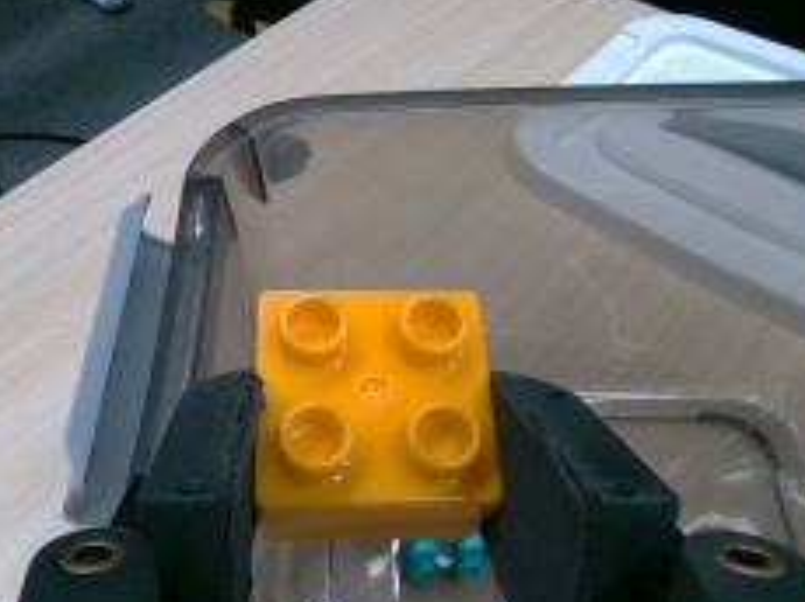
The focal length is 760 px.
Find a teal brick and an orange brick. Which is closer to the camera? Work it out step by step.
Teal brick: at (442, 558), depth ≈ 26.9 cm
Orange brick: at (372, 407), depth ≈ 10.2 cm
Comparison: 10.2 < 26.9
Closer: orange brick
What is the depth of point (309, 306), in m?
0.111
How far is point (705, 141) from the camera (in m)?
0.218
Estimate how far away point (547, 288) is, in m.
0.274
